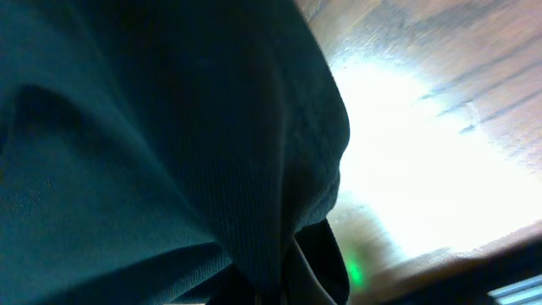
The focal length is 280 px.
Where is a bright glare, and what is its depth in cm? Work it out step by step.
Location: (450, 196)
Edge pixels: (373, 209), (464, 116)
Span in pixels = √((464 − 373)² + (209 − 116)²) = 130 px
Actual span ≈ 7.3 cm
Distance from the camera = focal length × actual span ÷ span in pixels = 280 × 7.3 ÷ 130 = 15.7 cm
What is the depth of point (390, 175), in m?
0.158
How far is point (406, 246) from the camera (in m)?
0.196
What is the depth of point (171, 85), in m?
0.115
